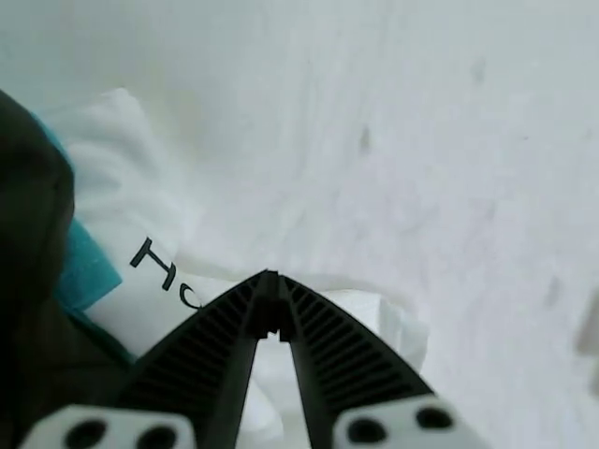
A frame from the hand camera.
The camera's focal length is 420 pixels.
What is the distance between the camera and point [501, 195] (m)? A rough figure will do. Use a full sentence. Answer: Point [501, 195] appears at a camera distance of 0.18 meters.
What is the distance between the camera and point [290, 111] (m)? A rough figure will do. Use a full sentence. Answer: Point [290, 111] appears at a camera distance of 0.17 meters.
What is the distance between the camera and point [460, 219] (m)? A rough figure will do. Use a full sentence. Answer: Point [460, 219] appears at a camera distance of 0.18 meters.
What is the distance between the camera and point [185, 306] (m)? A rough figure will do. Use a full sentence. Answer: Point [185, 306] appears at a camera distance of 0.16 meters.
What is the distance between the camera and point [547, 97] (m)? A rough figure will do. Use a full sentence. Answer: Point [547, 97] appears at a camera distance of 0.17 meters.
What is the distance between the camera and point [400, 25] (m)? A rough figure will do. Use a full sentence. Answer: Point [400, 25] appears at a camera distance of 0.17 meters.
